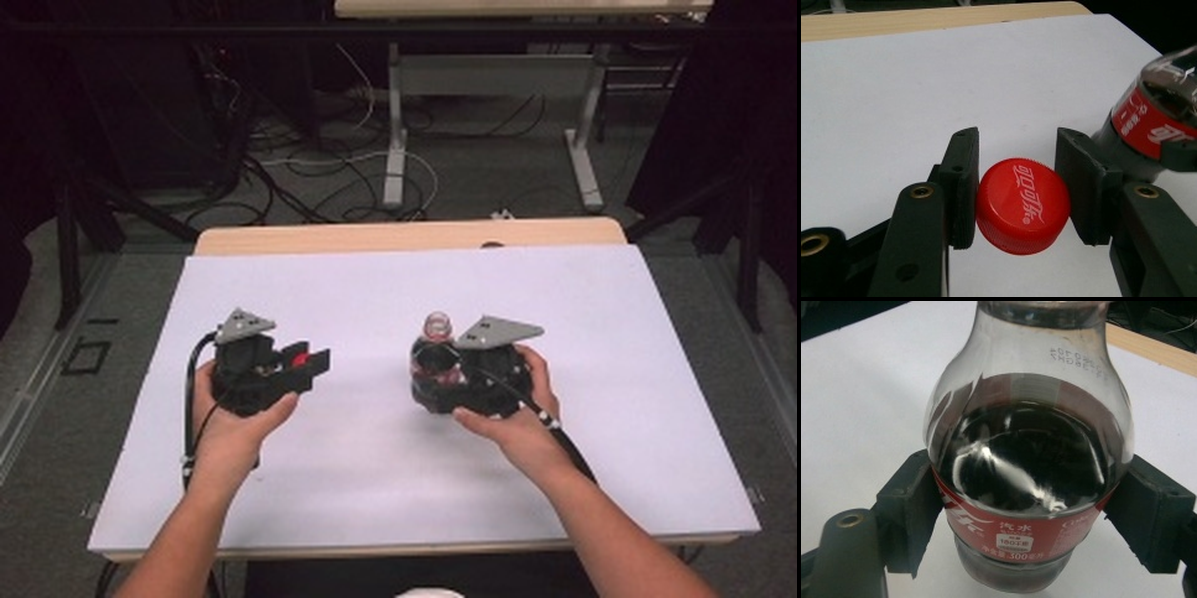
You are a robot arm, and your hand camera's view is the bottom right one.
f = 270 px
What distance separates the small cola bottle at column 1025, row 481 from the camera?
roughly 6.3 centimetres
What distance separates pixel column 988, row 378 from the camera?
roughly 6.5 centimetres
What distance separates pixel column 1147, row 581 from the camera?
roughly 18.3 centimetres
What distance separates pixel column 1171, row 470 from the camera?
roughly 24.2 centimetres
